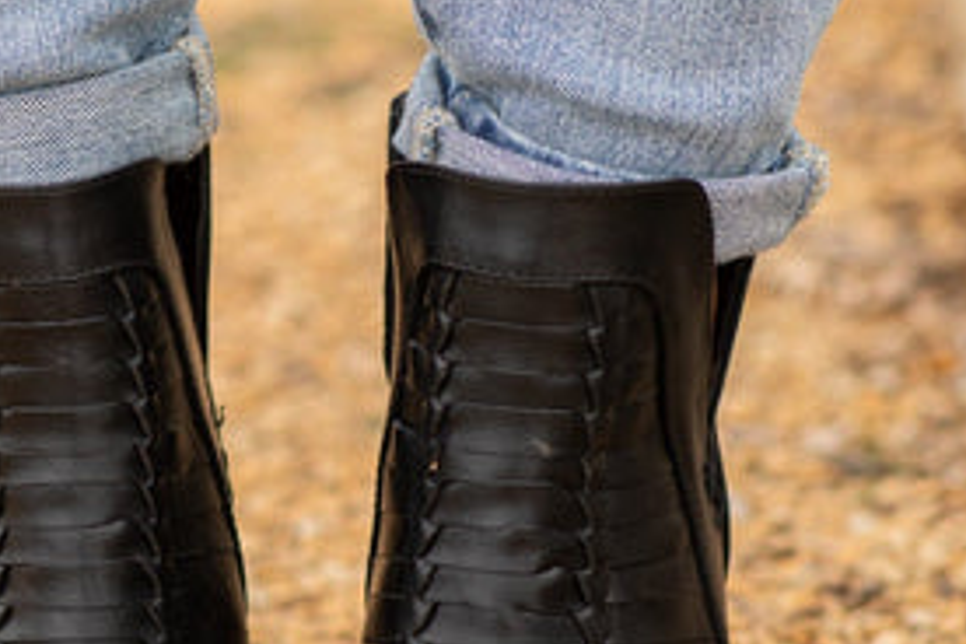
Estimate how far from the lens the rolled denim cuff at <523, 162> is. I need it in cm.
It's 94.0 cm away.

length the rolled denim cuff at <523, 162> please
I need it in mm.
It's 104 mm long.

